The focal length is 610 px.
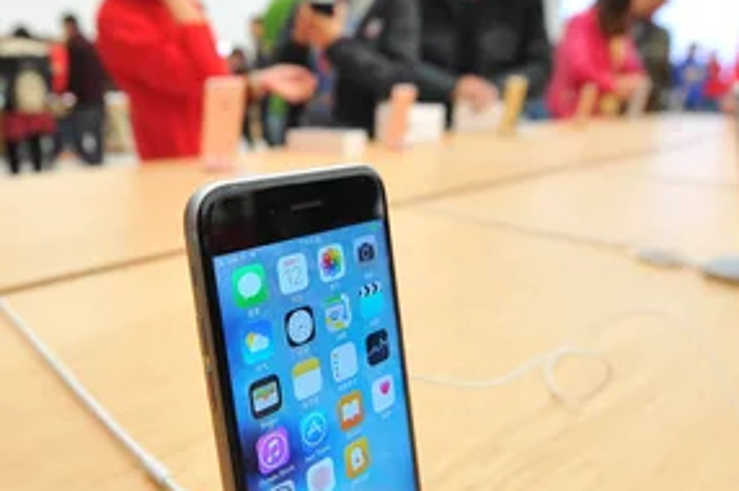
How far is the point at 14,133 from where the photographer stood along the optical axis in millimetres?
3797

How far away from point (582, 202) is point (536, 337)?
62 centimetres

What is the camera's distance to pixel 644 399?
0.46 meters

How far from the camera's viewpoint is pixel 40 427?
36 centimetres

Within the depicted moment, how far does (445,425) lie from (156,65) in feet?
3.70

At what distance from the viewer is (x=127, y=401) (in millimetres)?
393

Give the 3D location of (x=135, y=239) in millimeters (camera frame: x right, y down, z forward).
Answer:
(-303, -9, 746)

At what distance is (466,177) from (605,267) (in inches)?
21.1

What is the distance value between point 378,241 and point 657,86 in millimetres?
4168

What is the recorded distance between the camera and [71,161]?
4542 mm

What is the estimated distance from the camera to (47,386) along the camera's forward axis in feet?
1.33

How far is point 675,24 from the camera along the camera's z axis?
7572mm

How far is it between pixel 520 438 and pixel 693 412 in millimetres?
134

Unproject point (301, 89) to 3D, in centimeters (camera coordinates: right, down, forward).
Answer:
(-18, -39, 148)

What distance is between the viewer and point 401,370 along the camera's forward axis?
0.85 feet

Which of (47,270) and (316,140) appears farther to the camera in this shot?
(316,140)

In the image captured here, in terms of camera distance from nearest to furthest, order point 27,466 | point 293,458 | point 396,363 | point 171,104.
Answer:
point 293,458
point 396,363
point 27,466
point 171,104

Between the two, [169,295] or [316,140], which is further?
[316,140]

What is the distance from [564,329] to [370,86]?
126cm

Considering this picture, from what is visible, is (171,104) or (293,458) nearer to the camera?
(293,458)

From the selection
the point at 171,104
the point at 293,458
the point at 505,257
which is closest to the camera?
the point at 293,458

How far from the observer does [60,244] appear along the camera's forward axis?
715mm

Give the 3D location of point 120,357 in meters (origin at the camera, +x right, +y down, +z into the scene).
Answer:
(-0.19, 0.09, 0.45)
